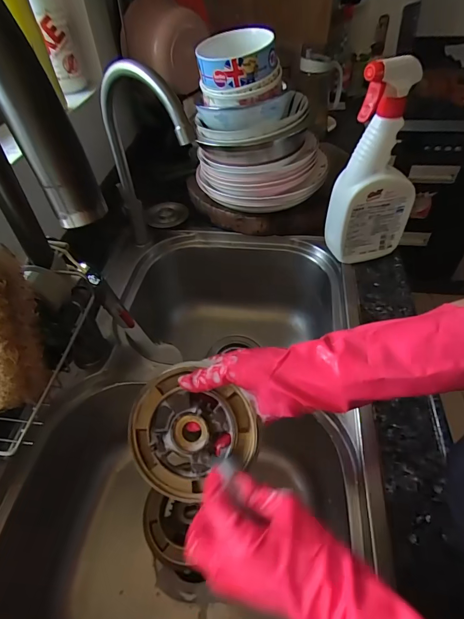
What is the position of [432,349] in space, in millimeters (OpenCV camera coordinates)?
(171, 34, 309)

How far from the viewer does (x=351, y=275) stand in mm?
569

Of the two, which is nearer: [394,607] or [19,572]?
[394,607]

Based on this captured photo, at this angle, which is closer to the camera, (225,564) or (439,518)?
(225,564)

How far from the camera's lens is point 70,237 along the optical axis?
0.571 meters

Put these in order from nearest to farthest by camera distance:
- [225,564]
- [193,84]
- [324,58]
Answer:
[225,564]
[193,84]
[324,58]

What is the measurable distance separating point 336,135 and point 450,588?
39.49 inches

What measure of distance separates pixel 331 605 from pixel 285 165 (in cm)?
51.5

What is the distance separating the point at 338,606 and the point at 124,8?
0.894m

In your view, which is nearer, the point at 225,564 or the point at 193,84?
the point at 225,564

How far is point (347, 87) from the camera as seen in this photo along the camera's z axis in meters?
1.109

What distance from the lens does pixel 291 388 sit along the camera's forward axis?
1.068 feet

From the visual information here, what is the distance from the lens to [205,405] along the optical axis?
1.221 feet

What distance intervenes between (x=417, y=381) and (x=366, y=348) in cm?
4.9

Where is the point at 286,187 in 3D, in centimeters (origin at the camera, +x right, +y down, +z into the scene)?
(8.6, -19.1, 57.1)

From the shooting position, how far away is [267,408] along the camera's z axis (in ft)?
1.117

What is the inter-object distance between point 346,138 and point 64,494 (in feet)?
3.453

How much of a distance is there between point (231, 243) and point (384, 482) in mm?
446

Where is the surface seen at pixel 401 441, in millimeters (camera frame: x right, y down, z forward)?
(184, 143, 393)

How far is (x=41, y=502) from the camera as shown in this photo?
1.628 feet

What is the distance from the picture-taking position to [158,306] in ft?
2.329

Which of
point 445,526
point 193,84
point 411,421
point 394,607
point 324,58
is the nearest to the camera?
point 394,607

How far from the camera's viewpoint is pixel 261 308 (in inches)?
28.68
